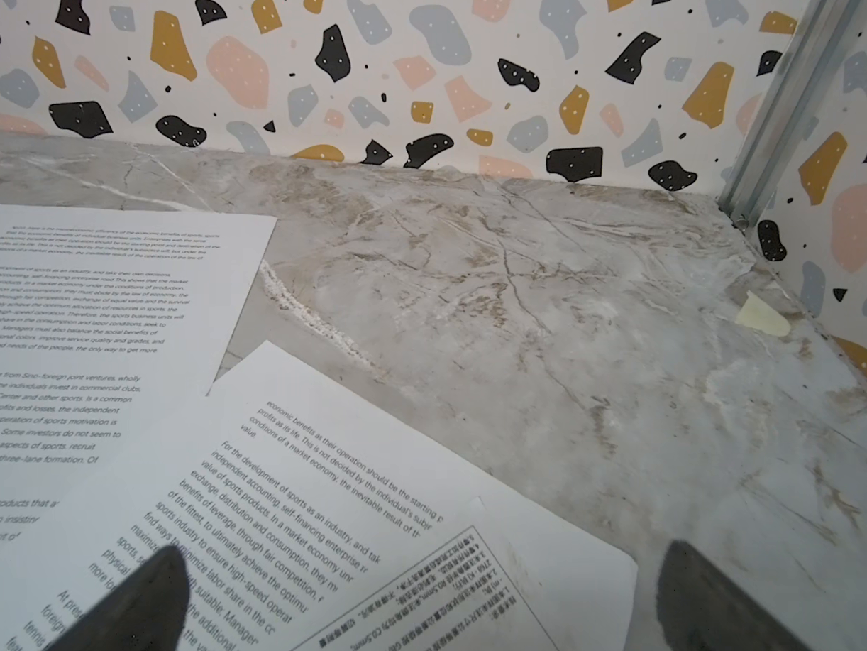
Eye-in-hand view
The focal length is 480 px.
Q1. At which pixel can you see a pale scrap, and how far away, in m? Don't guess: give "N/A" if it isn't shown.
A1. (760, 316), 0.317 m

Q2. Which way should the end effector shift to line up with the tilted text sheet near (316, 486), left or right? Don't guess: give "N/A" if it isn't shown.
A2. left

